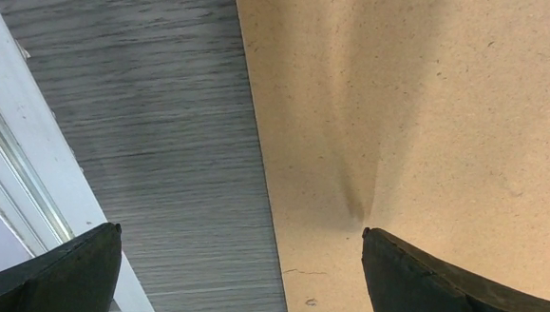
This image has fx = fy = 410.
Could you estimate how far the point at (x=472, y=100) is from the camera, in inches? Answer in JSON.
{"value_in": 5.0}
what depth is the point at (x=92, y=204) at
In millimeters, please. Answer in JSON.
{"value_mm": 177}
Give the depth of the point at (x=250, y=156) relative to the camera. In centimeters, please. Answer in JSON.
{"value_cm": 14.1}
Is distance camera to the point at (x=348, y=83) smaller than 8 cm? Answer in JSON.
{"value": false}
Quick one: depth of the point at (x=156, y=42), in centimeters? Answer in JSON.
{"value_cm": 11.6}
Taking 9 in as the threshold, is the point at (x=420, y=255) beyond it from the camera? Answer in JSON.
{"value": false}
